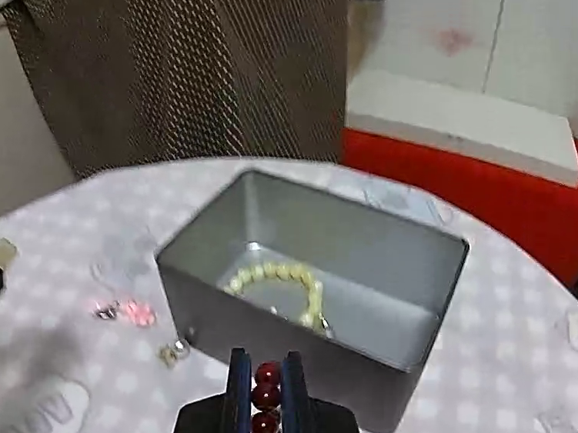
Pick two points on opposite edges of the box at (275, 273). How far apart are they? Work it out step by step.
Real size ≈ 16.2 cm
Endpoints: (179, 230), (432, 343)
Size in the image = √((432 - 179)² + (343 - 230)²) = 277 px
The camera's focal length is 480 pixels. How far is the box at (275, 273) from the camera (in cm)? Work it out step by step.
Distance = focal length × real size / size in the image = 480 × 16.2 / 277 = 28.1 cm
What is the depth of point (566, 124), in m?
1.084
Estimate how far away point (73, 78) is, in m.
0.821
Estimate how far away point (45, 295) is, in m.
0.313
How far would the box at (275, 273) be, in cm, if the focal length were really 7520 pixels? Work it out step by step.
Distance = focal length × real size / size in the image = 7520 × 16.2 / 277 = 439.8 cm
